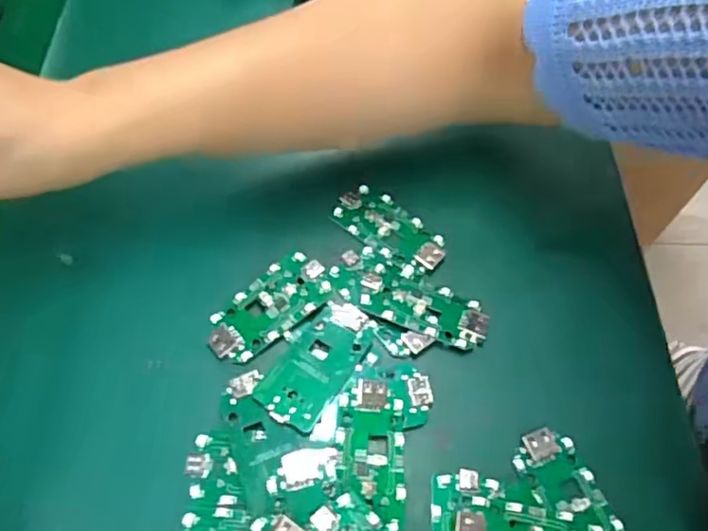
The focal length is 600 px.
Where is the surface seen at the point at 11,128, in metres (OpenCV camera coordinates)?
(-0.129, -0.052, 0.225)

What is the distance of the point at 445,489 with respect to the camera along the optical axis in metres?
0.260

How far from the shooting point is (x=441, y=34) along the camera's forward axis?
0.266 metres

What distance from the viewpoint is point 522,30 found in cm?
26.1

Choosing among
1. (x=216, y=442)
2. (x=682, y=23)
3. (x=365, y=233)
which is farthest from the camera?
(x=365, y=233)

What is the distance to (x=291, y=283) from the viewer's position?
29.6 cm

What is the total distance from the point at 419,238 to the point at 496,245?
41 mm

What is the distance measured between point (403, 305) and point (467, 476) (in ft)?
0.275

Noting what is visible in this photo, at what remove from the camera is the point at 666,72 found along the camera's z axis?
228 millimetres

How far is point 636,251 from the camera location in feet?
1.033

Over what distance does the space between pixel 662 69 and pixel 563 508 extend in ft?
0.599

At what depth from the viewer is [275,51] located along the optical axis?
0.261 metres

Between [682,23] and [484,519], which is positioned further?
[484,519]

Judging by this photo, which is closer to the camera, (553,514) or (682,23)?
(682,23)

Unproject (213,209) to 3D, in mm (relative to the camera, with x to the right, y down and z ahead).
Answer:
(-80, -32, 343)

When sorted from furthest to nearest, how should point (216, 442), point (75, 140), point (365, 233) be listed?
point (365, 233)
point (216, 442)
point (75, 140)

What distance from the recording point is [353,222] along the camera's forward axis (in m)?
0.323

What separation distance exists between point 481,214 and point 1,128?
0.227 m

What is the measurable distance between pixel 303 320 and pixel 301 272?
24mm

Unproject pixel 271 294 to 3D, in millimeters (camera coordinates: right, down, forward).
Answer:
(-40, 14, 294)

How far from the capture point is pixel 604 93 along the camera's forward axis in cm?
25.2

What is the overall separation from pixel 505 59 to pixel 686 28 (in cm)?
7.6

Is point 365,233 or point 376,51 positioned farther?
point 365,233
